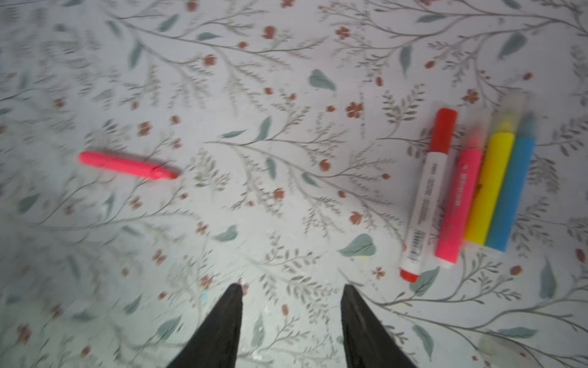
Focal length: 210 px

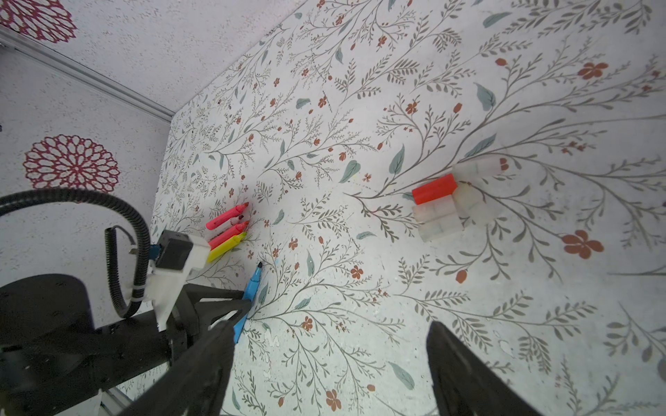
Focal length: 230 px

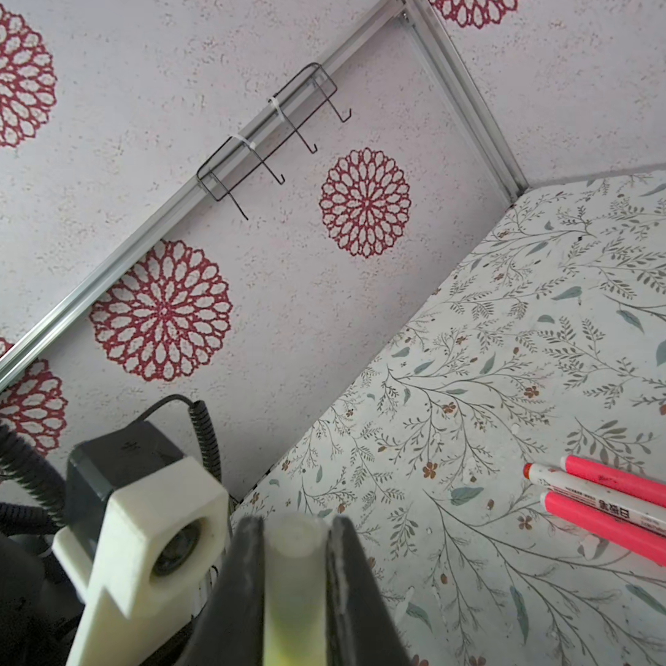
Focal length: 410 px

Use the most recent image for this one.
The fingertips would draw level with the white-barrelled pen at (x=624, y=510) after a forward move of 12.7 cm.
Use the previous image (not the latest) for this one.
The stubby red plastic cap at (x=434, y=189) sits 16.7 cm from the gripper's fingertips.
